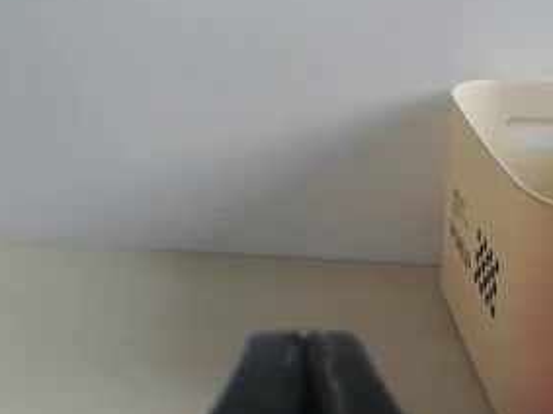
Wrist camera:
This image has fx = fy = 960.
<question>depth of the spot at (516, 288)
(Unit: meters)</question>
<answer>That's 0.485 m.</answer>
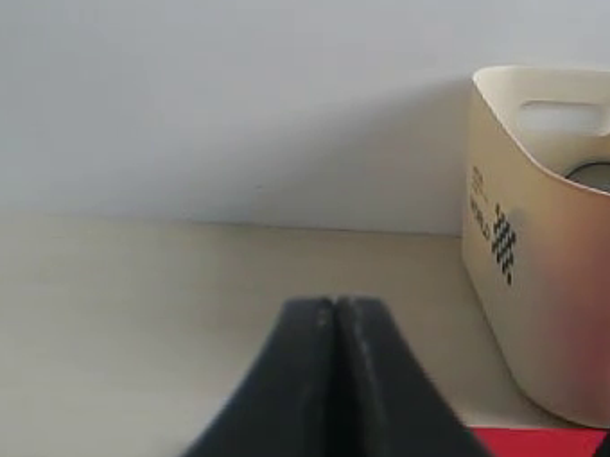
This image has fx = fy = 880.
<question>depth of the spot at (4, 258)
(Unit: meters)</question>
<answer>That's 0.636 m.</answer>
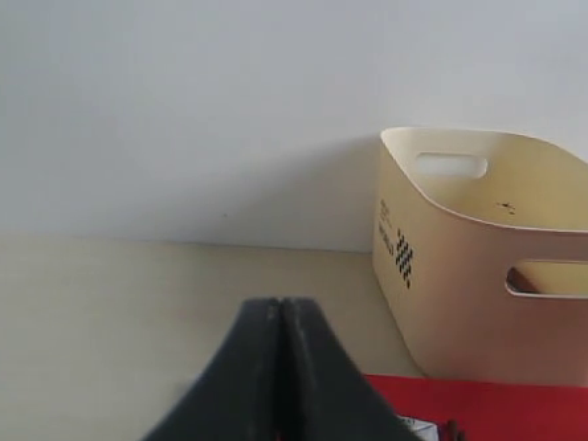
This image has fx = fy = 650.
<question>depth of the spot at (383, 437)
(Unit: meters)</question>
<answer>That's 0.076 m.</answer>
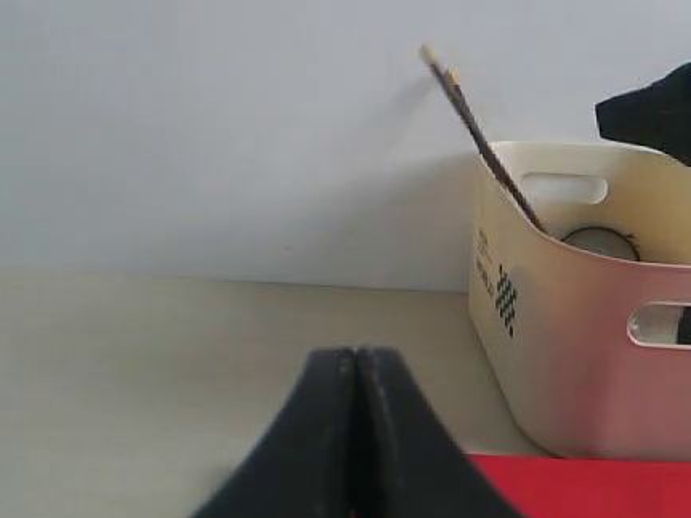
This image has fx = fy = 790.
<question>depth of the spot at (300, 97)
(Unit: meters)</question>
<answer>That's 0.619 m.</answer>
